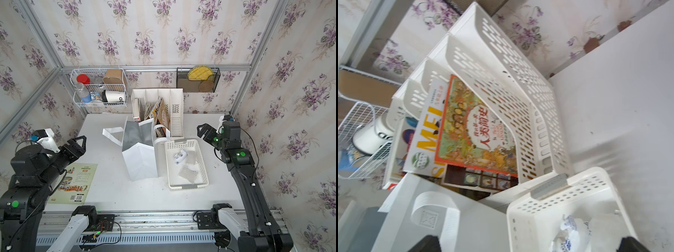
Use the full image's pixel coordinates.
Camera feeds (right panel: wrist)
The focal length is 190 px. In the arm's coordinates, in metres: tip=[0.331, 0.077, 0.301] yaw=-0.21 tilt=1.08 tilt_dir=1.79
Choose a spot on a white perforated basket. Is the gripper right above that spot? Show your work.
White perforated basket: pixel (518, 234)
Going straight down, the gripper lands at: (636, 243)
Gap right in the image ≈ -0.193 m
Gap up in the image ≈ 0.013 m
Image right, in the arm's axes = (cos(yaw), sin(yaw)) = (cos(-0.21), sin(-0.21)) = (0.978, -0.208)
Image up, in the arm's axes = (-sin(yaw), cos(yaw)) = (0.208, 0.978)
Move = gap right · image right + gap up · image up = -0.193 · (0.978, -0.208) + 0.013 · (0.208, 0.978) = (-0.186, 0.053) m
Target = tip + move = (0.331, 0.077) + (-0.186, 0.053) = (0.145, 0.130) m
Distance to move = √((-0.186)² + 0.053²) = 0.193 m
Lined up (within 0.02 m)? 0.193 ≥ 0.02, so no
